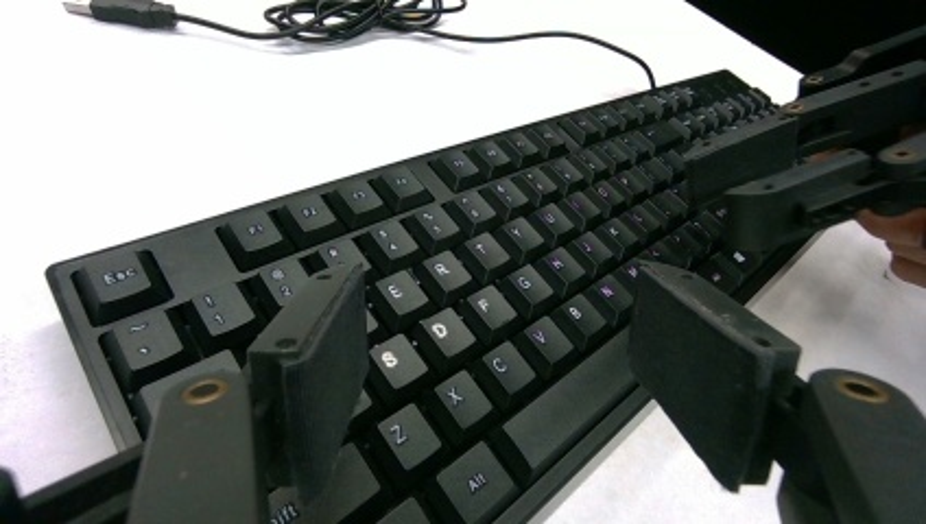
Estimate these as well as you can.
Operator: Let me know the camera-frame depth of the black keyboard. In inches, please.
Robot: Close to 6.7 inches.
